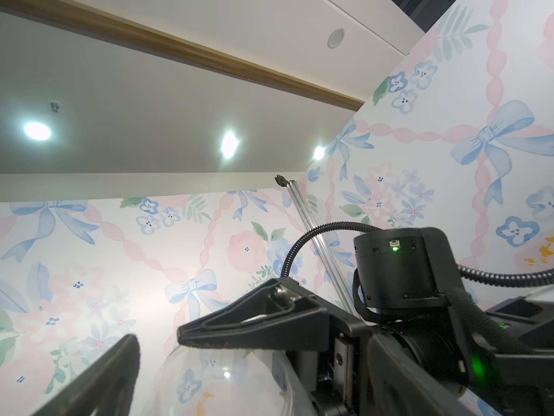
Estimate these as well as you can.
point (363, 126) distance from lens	785 mm
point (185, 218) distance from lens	703 mm
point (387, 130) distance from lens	729 mm
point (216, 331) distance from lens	123 mm
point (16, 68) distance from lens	1083 mm
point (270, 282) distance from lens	170 mm
